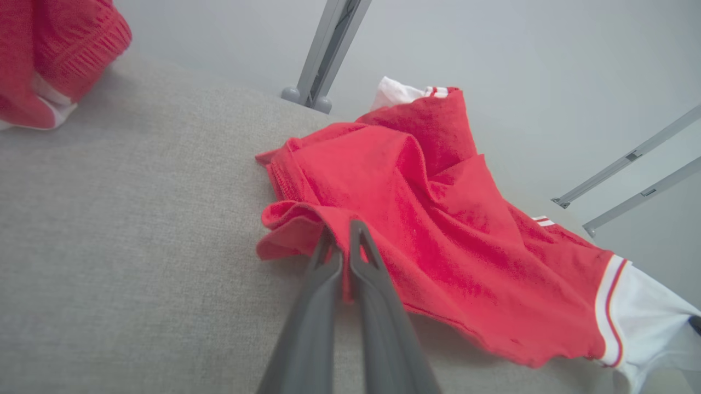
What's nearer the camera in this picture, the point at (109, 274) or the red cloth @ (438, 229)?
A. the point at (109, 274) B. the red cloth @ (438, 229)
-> A.
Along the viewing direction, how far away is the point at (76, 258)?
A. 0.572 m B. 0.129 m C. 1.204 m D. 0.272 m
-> B.
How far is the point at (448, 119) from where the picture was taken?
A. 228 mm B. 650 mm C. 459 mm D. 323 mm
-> A.
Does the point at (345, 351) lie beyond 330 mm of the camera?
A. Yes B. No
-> B.
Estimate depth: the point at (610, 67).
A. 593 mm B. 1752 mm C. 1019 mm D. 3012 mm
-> A.
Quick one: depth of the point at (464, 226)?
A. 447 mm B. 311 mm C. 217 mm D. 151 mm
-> C.
